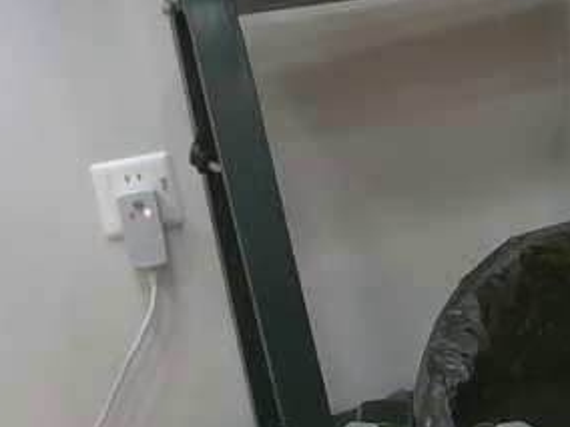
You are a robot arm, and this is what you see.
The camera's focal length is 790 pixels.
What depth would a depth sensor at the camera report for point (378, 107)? 95.8 centimetres
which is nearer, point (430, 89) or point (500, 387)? point (500, 387)
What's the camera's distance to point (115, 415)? 95.2 centimetres
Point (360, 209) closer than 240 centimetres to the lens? yes
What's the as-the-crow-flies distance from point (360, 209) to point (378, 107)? 12.7 centimetres
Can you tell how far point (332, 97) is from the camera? 94.5 centimetres
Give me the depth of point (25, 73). 87.9 centimetres
